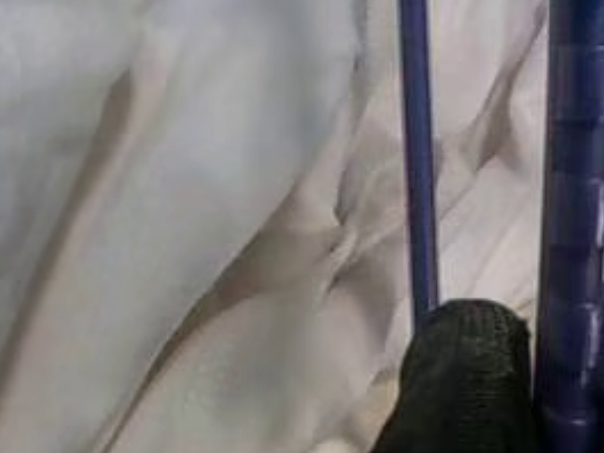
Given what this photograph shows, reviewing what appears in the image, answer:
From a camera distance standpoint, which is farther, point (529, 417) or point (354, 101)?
point (354, 101)

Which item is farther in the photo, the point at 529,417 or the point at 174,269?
the point at 174,269

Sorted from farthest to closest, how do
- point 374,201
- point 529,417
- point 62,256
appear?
point 374,201
point 62,256
point 529,417

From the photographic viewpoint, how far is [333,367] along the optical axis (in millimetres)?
177

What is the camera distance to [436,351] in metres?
0.082

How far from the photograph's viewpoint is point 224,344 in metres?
0.161

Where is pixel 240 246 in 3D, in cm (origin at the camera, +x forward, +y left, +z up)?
(16.0, 1.0, -0.3)

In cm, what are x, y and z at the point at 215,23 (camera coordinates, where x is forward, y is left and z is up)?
(15.4, 1.4, 3.3)

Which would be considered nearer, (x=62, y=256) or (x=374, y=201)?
(x=62, y=256)

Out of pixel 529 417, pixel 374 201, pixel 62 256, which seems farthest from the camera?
pixel 374 201

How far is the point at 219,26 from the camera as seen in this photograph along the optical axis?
155 millimetres

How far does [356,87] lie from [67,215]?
68 millimetres

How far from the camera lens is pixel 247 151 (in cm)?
15.9

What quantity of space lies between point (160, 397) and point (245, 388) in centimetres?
1.7

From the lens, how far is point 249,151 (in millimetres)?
159

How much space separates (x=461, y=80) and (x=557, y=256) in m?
0.143

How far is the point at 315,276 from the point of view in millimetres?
176

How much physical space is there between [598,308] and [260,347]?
3.89 inches

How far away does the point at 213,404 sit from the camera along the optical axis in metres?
0.160

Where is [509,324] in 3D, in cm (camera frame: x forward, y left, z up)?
(8.5, -2.0, -0.9)

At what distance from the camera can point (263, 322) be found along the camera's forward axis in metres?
0.167
